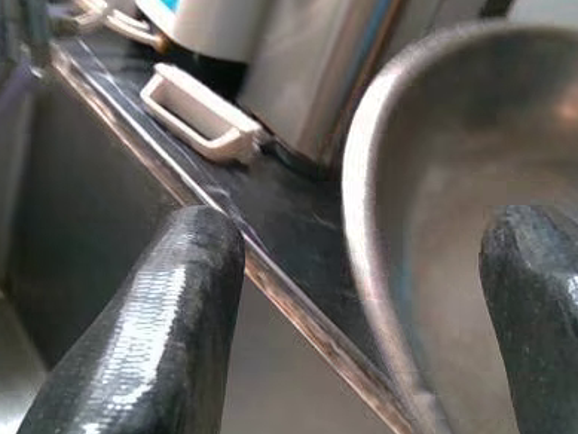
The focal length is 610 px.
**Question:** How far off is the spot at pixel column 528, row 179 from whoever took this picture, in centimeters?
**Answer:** 17.9 cm

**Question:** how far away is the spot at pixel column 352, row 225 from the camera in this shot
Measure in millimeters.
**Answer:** 106 mm

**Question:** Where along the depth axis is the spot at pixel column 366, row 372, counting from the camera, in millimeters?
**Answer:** 236 mm

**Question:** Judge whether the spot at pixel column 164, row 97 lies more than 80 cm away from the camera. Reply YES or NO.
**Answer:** NO

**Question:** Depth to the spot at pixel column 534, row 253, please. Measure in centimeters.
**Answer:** 8.0 cm

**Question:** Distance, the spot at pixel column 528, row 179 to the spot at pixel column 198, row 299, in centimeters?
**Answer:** 14.0 cm

